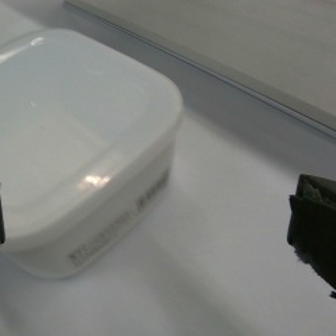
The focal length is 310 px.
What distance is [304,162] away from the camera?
204 millimetres

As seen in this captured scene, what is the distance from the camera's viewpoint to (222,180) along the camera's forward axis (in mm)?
196

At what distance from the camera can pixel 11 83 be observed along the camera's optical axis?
0.507ft

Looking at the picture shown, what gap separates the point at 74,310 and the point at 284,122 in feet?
0.59

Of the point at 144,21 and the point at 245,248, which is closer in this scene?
the point at 245,248

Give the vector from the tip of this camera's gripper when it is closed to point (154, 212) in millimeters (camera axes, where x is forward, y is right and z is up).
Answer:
(70, 1, -20)

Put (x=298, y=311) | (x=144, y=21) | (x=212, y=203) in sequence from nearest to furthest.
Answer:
(x=298, y=311) → (x=212, y=203) → (x=144, y=21)

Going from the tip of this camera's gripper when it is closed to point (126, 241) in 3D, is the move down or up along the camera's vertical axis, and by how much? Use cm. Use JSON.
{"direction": "down", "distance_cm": 3.5}

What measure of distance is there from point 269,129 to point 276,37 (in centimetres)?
8.6

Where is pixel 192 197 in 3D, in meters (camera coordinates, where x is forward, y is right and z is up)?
(0.189, 0.014, -0.018)

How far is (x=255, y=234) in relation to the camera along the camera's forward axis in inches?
6.91

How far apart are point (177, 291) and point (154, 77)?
108 millimetres

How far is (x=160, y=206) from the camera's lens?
0.18 metres

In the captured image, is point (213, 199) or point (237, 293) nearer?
point (237, 293)

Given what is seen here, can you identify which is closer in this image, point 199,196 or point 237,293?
point 237,293

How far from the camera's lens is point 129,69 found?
6.05 inches

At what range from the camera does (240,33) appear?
0.851ft

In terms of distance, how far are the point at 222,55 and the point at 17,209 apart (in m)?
0.20

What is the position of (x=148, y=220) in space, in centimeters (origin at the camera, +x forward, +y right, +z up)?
(17.9, -1.2, -3.1)

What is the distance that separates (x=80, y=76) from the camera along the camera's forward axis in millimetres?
154

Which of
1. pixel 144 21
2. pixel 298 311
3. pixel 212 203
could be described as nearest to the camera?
pixel 298 311

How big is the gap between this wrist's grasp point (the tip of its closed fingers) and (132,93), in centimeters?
5.5

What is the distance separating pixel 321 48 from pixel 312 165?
0.332 ft

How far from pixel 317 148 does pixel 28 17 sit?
12.46 inches

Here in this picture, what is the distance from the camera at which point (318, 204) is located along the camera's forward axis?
0.09m

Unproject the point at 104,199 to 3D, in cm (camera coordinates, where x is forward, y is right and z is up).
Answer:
(12.2, -2.6, -1.3)

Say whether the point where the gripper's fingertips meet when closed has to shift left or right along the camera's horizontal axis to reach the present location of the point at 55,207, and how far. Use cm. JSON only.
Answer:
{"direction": "left", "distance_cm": 3.4}
